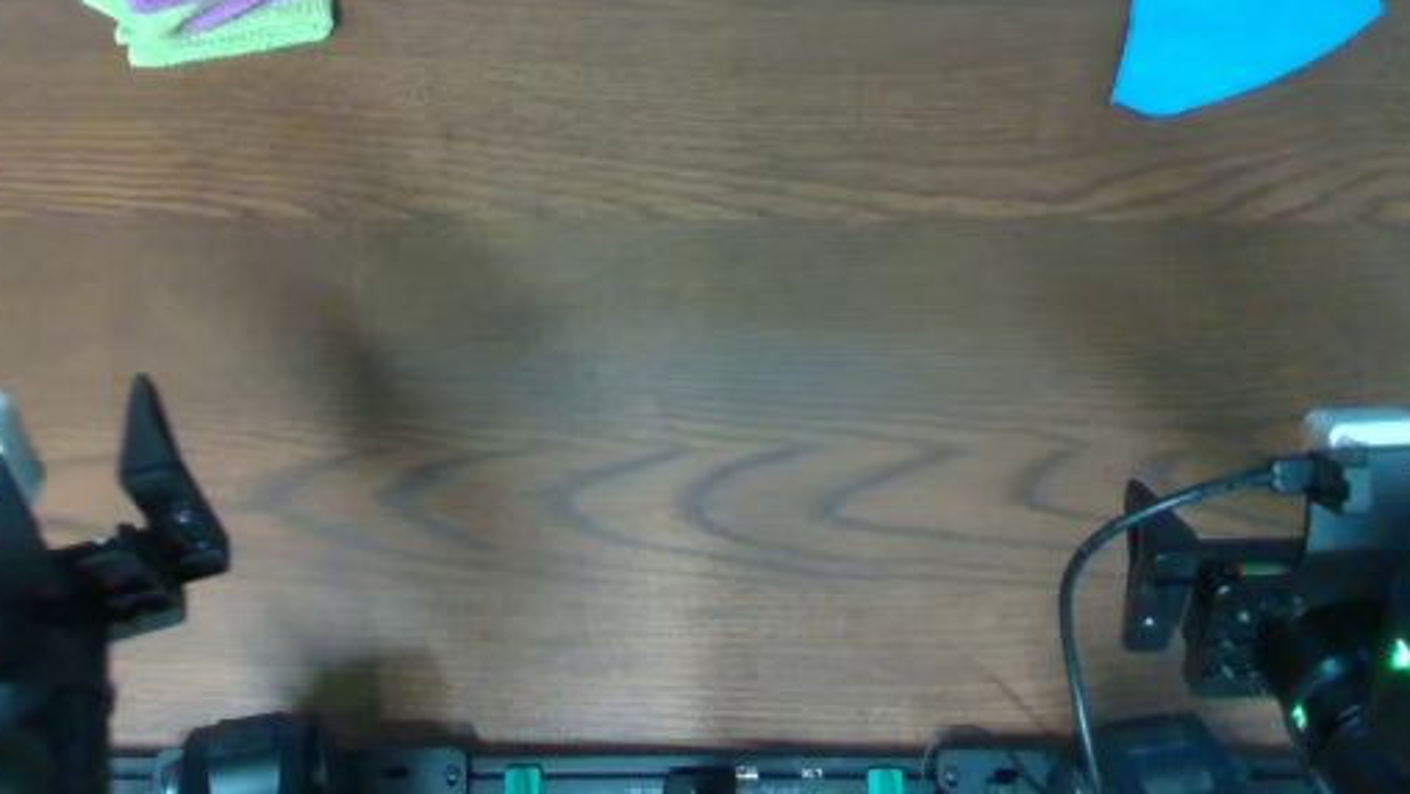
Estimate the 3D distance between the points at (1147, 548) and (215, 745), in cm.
49.6
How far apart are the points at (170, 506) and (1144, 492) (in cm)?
42.4
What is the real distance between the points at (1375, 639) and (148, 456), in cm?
44.3
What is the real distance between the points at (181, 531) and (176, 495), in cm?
1.8
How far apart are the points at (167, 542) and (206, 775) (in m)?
0.247
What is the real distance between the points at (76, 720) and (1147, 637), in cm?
43.5
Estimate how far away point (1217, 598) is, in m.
0.513
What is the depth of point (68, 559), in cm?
45.5
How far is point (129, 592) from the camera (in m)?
0.480
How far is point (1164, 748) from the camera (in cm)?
69.2
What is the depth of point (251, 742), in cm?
69.1
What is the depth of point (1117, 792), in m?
0.675
